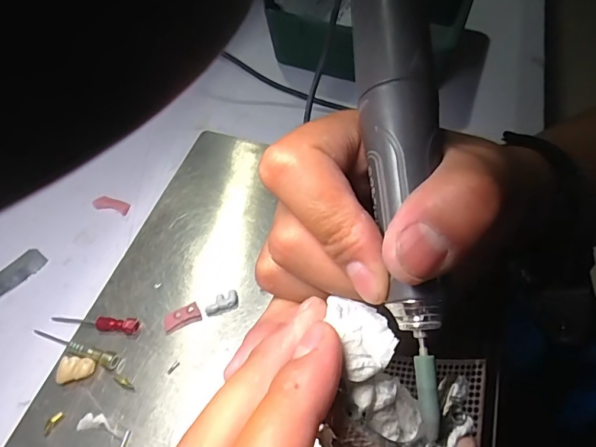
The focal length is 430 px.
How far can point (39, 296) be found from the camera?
0.982 ft

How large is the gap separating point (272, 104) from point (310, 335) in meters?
0.312

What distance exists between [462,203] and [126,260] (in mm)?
266

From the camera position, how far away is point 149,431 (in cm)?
25.3

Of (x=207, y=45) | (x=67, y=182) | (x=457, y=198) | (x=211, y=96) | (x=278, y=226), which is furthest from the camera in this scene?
(x=207, y=45)

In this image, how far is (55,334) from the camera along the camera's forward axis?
28.5cm

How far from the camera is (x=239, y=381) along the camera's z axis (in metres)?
0.122

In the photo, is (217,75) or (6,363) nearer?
(6,363)

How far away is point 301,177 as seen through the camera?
12.7 cm

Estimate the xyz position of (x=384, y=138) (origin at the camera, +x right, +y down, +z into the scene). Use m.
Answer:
(0.028, -0.027, 0.135)

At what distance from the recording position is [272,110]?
0.393 meters

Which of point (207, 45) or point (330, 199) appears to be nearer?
point (330, 199)

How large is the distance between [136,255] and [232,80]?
195 mm

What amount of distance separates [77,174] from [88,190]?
0.024 meters

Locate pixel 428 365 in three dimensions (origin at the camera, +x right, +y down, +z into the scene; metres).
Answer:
(0.038, 0.041, 0.124)

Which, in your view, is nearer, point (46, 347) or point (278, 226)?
point (278, 226)

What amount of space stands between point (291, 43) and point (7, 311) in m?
0.312

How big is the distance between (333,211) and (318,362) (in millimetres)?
43

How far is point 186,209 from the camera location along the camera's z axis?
0.332 meters

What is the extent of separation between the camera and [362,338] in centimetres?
13.2

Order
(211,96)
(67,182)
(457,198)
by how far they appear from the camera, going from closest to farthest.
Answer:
1. (457,198)
2. (67,182)
3. (211,96)

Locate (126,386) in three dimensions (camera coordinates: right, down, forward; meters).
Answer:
(-0.104, 0.099, 0.267)

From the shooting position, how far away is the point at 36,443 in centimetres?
25.3
